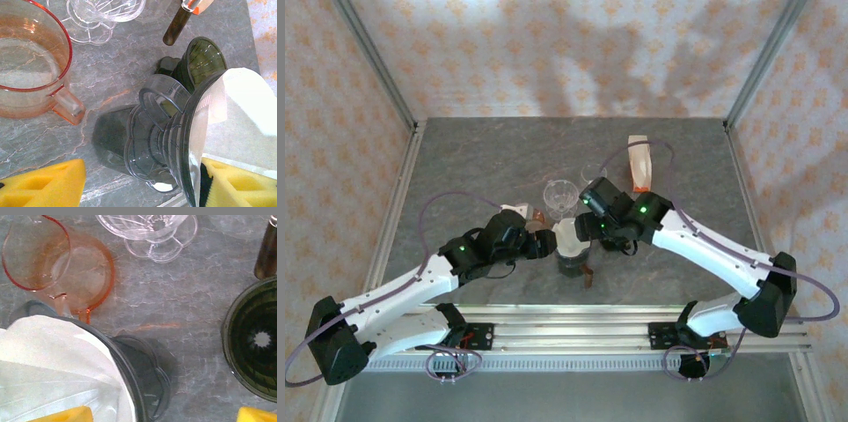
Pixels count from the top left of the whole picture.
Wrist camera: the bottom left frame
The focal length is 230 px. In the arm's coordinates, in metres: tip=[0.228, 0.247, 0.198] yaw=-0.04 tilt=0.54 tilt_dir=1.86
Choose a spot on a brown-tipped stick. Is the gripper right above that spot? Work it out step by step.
Brown-tipped stick: at (272, 248)
Going straight down, the gripper lands at: (193, 370)
Offset right in the image ~ 0.074 m
Offset up in the image ~ 0.116 m
Image right, in the arm's axes = (cos(yaw), sin(yaw)) = (cos(-0.04), sin(-0.04)) = (0.999, -0.040)
Image up, in the arm's axes = (-sin(yaw), cos(yaw)) = (0.040, 0.999)
Move = offset right * image right + offset up * image up = 0.074 * (0.999, -0.040) + 0.116 * (0.040, 0.999) = (0.079, 0.113) m
New position = tip + move = (0.228, 0.247) + (0.079, 0.113) = (0.307, 0.360) m
Distance to move = sqrt(0.079**2 + 0.113**2) = 0.138 m
Lined up (within 0.02 m)? 0.138 >= 0.02, so no
